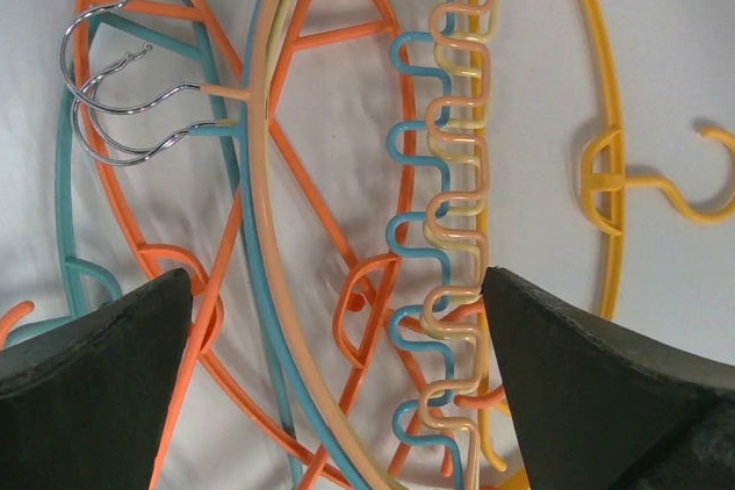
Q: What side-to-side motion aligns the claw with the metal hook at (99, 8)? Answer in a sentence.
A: With respect to the gripper tips, the lateral displacement of the metal hook at (99, 8) is 10.5 cm to the left.
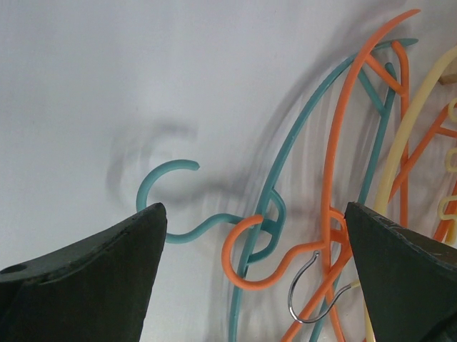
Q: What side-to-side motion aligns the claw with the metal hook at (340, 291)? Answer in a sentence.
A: With respect to the gripper tips, the lateral displacement of the metal hook at (340, 291) is 8.0 cm to the right.
